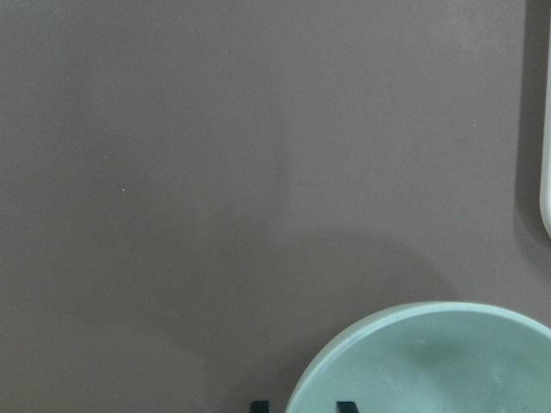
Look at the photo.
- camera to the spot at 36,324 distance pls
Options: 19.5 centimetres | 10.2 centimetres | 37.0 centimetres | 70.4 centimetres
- 19.5 centimetres
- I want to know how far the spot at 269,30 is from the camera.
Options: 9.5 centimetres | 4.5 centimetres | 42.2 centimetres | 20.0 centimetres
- 20.0 centimetres
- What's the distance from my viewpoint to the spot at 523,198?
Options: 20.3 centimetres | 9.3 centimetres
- 20.3 centimetres
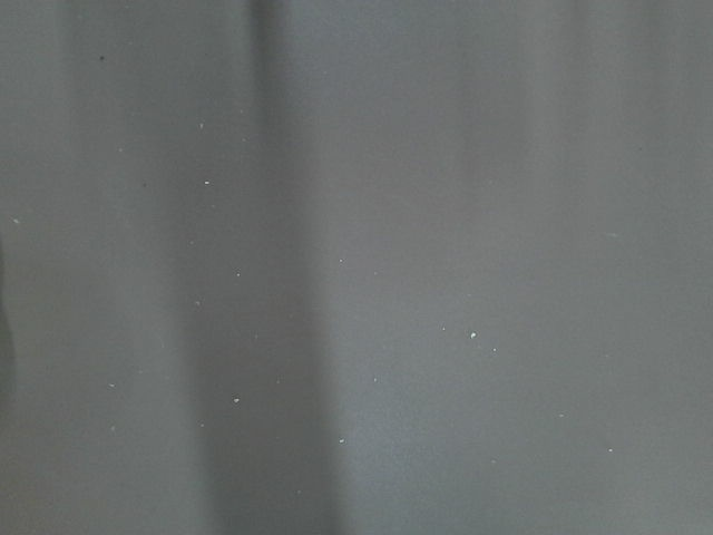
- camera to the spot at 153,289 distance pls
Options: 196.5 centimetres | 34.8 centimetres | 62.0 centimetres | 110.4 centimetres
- 34.8 centimetres
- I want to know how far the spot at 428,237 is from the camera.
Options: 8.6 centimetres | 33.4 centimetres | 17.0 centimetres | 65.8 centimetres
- 33.4 centimetres
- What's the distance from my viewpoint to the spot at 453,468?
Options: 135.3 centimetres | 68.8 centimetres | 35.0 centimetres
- 35.0 centimetres
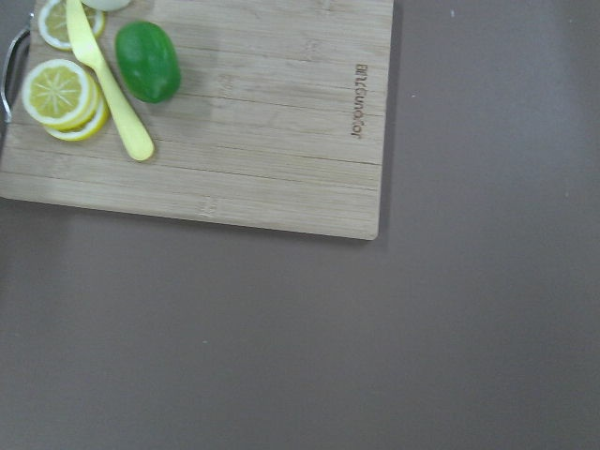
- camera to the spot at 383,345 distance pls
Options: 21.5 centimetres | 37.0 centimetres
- 37.0 centimetres
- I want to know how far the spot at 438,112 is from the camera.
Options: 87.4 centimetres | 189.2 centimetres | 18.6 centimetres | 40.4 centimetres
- 40.4 centimetres
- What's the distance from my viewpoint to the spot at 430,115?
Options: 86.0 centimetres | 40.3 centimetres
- 40.3 centimetres
